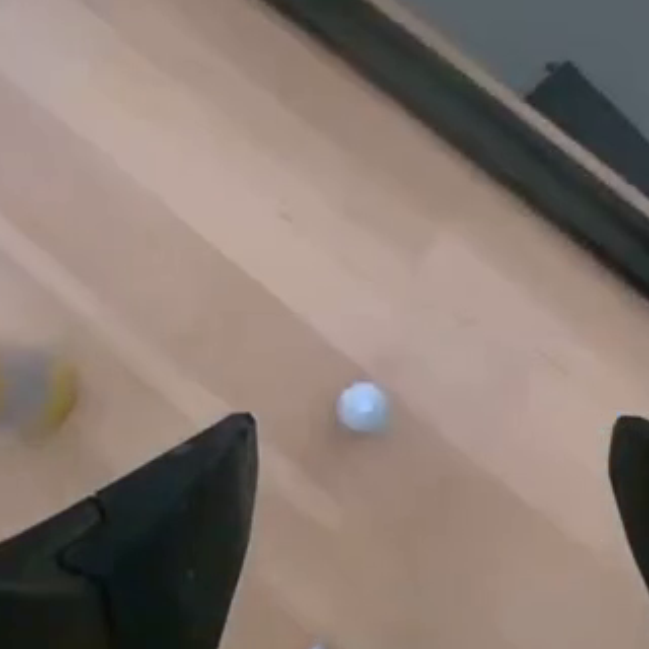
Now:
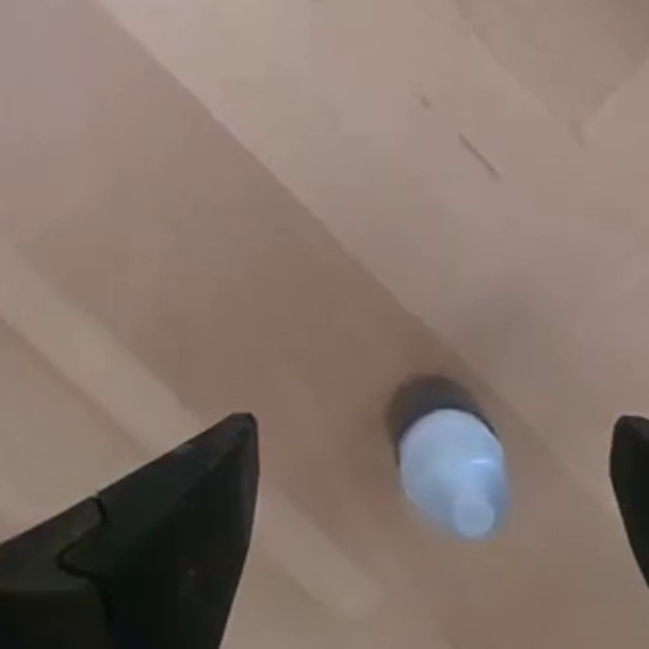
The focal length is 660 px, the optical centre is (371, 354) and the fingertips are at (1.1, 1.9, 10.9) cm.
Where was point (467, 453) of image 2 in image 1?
[384, 431]
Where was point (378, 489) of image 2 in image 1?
[337, 452]
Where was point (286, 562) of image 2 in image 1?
[288, 494]
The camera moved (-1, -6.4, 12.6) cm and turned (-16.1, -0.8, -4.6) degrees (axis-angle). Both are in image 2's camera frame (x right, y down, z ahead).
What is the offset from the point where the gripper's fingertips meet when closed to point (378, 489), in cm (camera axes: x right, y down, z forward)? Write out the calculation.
Match in image 1: (337, 452)
Lens distortion: small
Corrected for the turn = (337, 452) rotated by (16.1, 0.8, 4.6) degrees = (346, 263)
Disparity in y = 263 - 489 = -226 px
Pixels from centre = 263 - 354 = -91 px
Depth = (focal length × move down - pixels from centre × move ahead) / disparity = (660 × (-6.4) - (-91) × 12.6) / (-226) = (-4224 - (-1146.6)) / (-226) = -3077.4 / (-226) = 13.6 cm
Right of the camera = (x - centre x) × depth / focal length = (378 - 371) × 13.6 / 660 = 0.1 cm
Down from the camera = (y - centre y) × depth / focal length = (489 - 354) × 13.6 / 660 = 2.8 cm
Offset = (right, down, depth) - fingertips = (0.1, 2.8, 13.6) - (1.1, 1.9, 10.9) = (-1.0, 0.9, 2.7) cm
If I closed now, would that point be between the fingertips? no
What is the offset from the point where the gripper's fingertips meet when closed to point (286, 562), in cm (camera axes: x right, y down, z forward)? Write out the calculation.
Match in image 1: (288, 494)
Lens distortion: small
Corrected for the turn = (288, 494) rotated by (16.1, 0.8, 4.6) degrees = (295, 300)
Disparity in y = 300 - 562 = -262 px
Pixels from centre = 300 - 354 = -54 px
Depth = (focal length × move down - pixels from centre × move ahead) / disparity = (660 × (-6.4) - (-54) × 12.6) / (-262) = (-4224 - (-680.4)) / (-262) = -3543.6 / (-262) = 13.5 cm
Right of the camera = (x - centre x) × depth / focal length = (286 - 371) × 13.5 / 660 = -1.7 cm
Down from the camera = (y - centre y) × depth / focal length = (562 - 354) × 13.5 / 660 = 4.3 cm
Offset = (right, down, depth) - fingertips = (-1.7, 4.3, 13.5) - (1.1, 1.9, 10.9) = (-2.8, 2.4, 2.6) cm
If I closed now, would that point be between the fingertips? no
